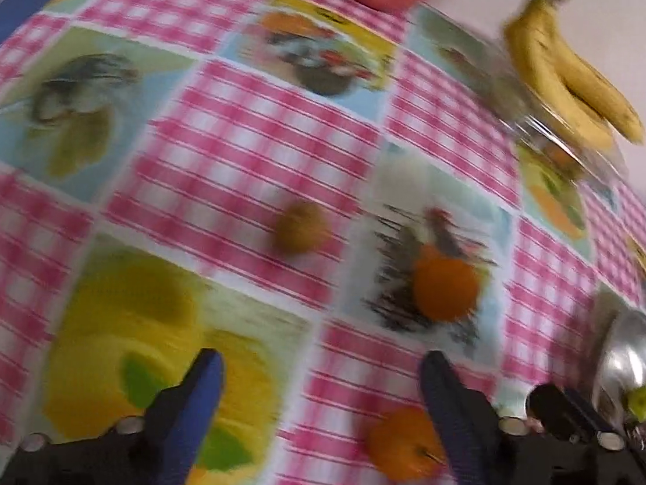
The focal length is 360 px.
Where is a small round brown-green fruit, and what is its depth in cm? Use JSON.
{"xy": [301, 228], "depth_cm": 16.2}
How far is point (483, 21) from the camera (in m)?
0.33
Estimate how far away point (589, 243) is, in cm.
27.7
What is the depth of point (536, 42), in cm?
21.1
